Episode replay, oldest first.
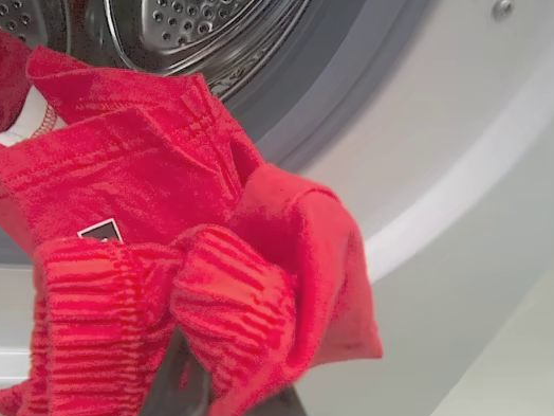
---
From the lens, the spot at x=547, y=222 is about 0.260 m away.
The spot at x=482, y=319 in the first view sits 0.311 m from the camera.
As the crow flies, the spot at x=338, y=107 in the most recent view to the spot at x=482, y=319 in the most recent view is 0.173 m.
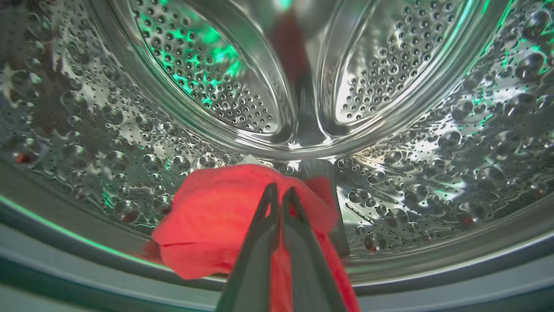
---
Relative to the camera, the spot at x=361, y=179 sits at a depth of 0.298 m.
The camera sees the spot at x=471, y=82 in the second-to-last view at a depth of 0.219 m.
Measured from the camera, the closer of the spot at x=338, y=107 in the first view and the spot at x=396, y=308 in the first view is the spot at x=338, y=107 in the first view.
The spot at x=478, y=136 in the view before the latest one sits 0.235 m from the camera.
